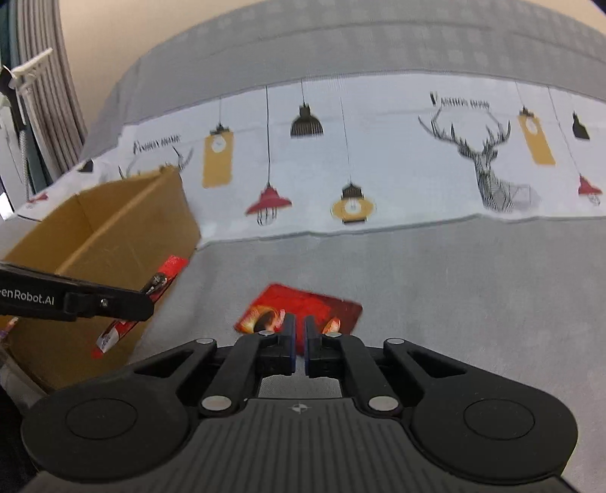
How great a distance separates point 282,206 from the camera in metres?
0.438

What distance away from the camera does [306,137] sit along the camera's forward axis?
1.510 feet

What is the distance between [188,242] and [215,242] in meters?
0.045

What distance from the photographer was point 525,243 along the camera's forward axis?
0.952ft

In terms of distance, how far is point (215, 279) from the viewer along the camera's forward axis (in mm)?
362

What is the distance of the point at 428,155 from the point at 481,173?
9.4 cm

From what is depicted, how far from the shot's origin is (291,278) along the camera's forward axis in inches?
13.32

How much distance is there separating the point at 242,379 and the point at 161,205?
336 millimetres

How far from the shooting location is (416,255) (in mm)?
320

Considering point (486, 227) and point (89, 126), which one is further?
point (89, 126)

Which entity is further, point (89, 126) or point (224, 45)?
point (89, 126)

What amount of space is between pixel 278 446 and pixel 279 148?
47.9 centimetres

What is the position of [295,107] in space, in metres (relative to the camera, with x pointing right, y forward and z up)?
(-0.014, 0.465, 0.270)

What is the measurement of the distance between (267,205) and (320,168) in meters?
0.106

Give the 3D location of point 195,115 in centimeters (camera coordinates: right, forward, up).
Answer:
(-22.1, 49.7, 28.6)

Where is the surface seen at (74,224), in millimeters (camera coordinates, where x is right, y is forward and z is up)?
(-457, 423, 64)

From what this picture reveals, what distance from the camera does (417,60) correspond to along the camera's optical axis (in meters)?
0.412

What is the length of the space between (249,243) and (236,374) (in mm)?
353

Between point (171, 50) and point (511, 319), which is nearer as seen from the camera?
point (511, 319)

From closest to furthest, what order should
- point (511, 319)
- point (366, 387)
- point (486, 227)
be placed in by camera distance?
point (366, 387)
point (511, 319)
point (486, 227)

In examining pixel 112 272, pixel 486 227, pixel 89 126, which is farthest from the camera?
pixel 89 126

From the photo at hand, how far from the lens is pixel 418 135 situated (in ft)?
1.363

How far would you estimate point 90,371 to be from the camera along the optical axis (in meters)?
0.204
